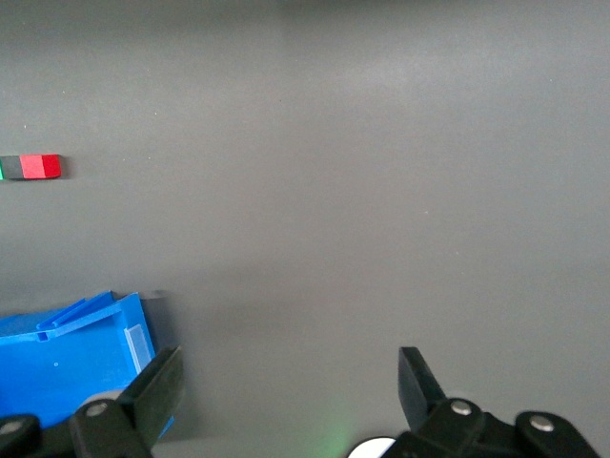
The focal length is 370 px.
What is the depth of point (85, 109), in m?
0.576
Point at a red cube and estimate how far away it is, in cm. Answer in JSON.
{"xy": [39, 166], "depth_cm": 55.4}
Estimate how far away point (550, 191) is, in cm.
57.4
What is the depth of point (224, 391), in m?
0.682
